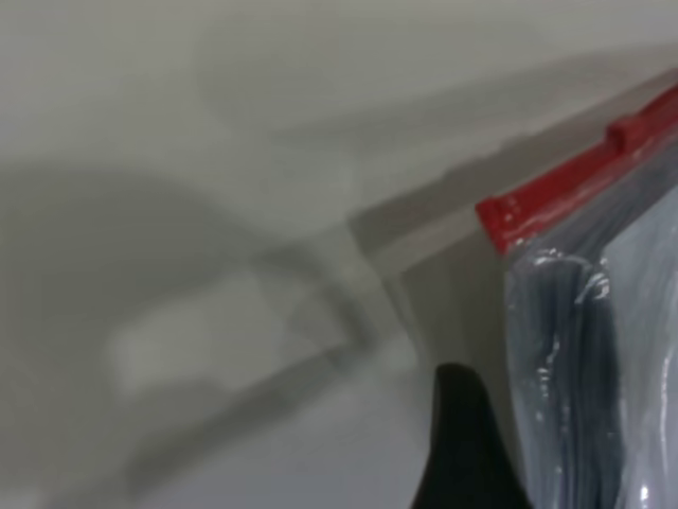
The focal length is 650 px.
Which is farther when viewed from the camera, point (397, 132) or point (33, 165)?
point (397, 132)

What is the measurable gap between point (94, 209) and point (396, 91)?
85 millimetres

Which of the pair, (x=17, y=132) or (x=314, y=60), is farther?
(x=314, y=60)

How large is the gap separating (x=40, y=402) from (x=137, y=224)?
0.131 ft

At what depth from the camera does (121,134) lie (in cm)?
13.7

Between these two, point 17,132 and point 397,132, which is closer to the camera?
point 17,132

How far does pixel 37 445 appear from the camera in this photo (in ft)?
0.416

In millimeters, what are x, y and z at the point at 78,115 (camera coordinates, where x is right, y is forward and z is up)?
(-54, 133, 30)

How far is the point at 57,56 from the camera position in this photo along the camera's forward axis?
0.431ft

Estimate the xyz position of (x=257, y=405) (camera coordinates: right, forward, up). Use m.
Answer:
(-0.020, 0.150, -0.033)

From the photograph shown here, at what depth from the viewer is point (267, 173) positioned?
0.510ft

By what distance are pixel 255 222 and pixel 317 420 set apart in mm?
50

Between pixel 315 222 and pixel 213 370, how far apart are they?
0.142 ft

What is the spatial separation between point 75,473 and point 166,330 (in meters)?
0.033

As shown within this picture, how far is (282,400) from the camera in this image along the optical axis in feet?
0.503

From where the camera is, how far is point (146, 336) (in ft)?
0.453

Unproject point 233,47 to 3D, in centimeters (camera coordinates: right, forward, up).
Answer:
(-2.6, 15.1, 5.0)

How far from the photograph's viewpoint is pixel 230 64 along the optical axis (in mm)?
151

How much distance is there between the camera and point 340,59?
167mm

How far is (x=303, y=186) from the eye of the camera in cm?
16.0

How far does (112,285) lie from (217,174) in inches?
1.35
